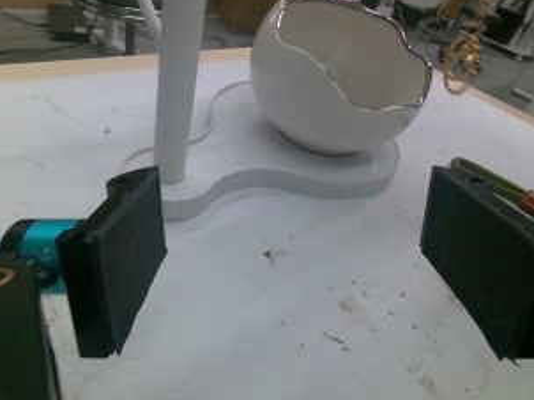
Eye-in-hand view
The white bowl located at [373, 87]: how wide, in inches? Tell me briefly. roughly 4.8 inches
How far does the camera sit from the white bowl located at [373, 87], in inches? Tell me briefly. 13.0 inches from the camera.
